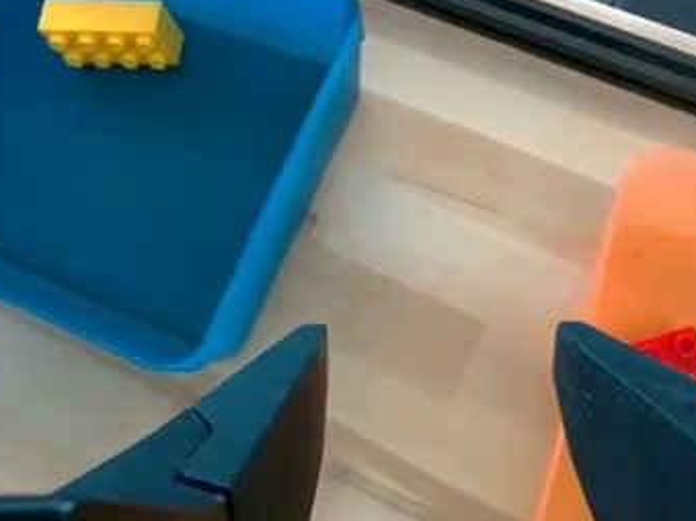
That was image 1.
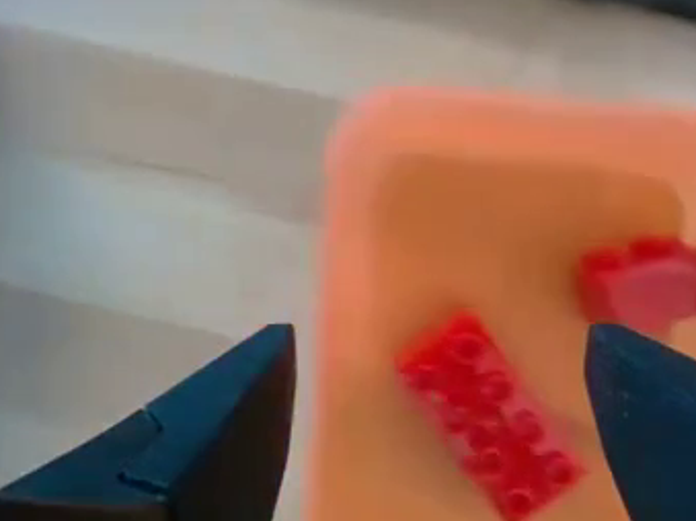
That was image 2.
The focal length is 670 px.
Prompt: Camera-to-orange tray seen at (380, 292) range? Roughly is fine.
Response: By my estimate, the orange tray seen at (380, 292) is 23 cm from the camera.

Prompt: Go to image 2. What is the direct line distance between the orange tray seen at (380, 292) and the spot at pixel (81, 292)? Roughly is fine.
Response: As the crow flies, the orange tray seen at (380, 292) to the spot at pixel (81, 292) is 10 cm.

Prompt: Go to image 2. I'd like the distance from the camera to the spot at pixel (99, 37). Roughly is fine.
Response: Relative to the camera, the spot at pixel (99, 37) sits at a depth of 23 cm.

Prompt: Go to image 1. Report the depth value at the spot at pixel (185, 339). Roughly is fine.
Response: The spot at pixel (185, 339) has a depth from the camera of 34 cm.

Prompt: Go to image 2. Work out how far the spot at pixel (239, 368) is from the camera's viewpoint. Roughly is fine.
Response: The photo places the spot at pixel (239, 368) at a depth of 9 cm.

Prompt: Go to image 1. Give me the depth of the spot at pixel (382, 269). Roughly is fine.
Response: The range from the camera to the spot at pixel (382, 269) is 33 cm.

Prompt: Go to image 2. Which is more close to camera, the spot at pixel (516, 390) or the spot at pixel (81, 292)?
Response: Of the spot at pixel (516, 390) and the spot at pixel (81, 292), the shallower in depth is the spot at pixel (516, 390).

